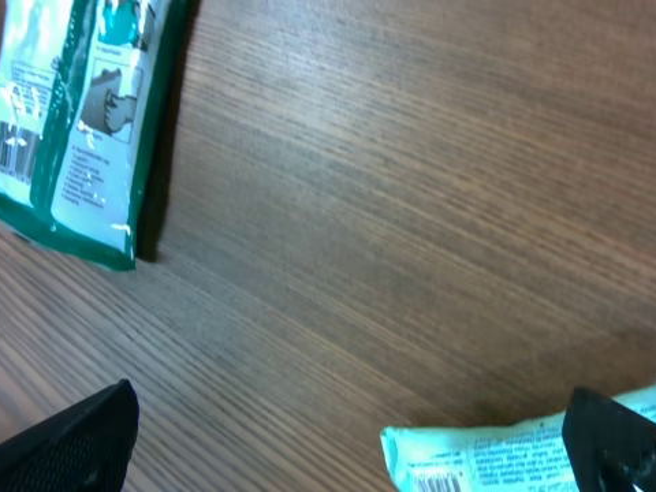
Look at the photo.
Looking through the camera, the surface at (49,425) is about 74 mm away.
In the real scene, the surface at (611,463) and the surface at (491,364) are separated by 109 mm, point to point.
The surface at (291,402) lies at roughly 226 mm from the camera.
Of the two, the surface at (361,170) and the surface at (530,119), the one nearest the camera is the surface at (530,119).
